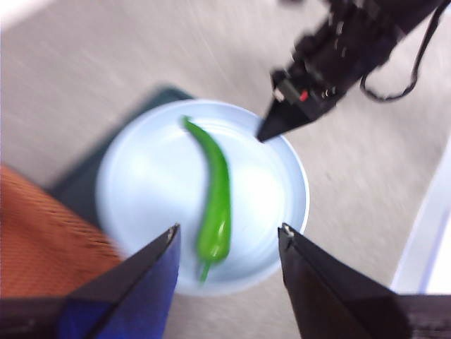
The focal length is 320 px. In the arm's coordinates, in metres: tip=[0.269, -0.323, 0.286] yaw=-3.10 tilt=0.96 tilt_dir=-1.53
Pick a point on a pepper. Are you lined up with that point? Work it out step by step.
Pepper: at (214, 205)
Going straight down, the gripper lands at: (231, 333)
Offset right in the picture ≈ -0.017 m
Offset up in the picture ≈ 0.107 m
Picture right, in the arm's axes = (cos(yaw), sin(yaw)) = (cos(-3.10), sin(-3.10)) = (-0.999, -0.042)
Picture up, in the arm's axes = (-sin(yaw), cos(yaw)) = (0.042, -0.999)
Move = offset right × picture right + offset up × picture up = -0.017 × (-0.999, -0.042) + 0.107 × (0.042, -0.999) = (0.021, -0.106) m
Target = tip + move = (0.269, -0.323) + (0.021, -0.106) = (0.290, -0.429) m
Length of the move = √(0.021² + (-0.106)²) = 0.108 m
Lined up (within 0.02 m)? 0.108 ≥ 0.02, so no
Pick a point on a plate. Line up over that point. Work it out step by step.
Plate: at (267, 183)
Going straight down, the gripper lands at: (231, 333)
Offset right in the picture ≈ 0.048 m
Offset up in the picture ≈ 0.167 m
Picture right, in the arm's axes = (cos(yaw), sin(yaw)) = (cos(-3.10), sin(-3.10)) = (-0.999, -0.042)
Picture up, in the arm's axes = (-sin(yaw), cos(yaw)) = (0.042, -0.999)
Move = offset right × picture right + offset up × picture up = 0.048 × (-0.999, -0.042) + 0.167 × (0.042, -0.999) = (-0.041, -0.169) m
Target = tip + move = (0.269, -0.323) + (-0.041, -0.169) = (0.228, -0.492) m
Length of the move = √((-0.041)² + (-0.169)²) = 0.174 m
Lined up already (within 0.02 m)? 0.174 ≥ 0.02, so no
